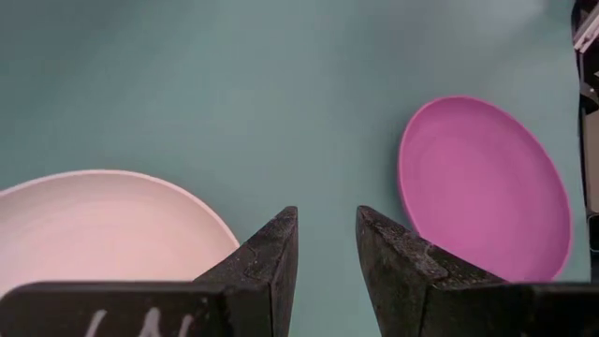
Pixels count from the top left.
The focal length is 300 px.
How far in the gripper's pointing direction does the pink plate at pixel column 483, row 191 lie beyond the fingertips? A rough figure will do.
approx. 18 cm
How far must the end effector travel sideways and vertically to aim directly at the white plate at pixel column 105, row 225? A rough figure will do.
left 14 cm; down 5 cm
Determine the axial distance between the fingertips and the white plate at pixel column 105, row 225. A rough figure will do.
approx. 8 cm
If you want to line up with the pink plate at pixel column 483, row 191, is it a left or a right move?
right
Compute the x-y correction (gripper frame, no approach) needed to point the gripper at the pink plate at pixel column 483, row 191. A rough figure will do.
right 17 cm; down 7 cm
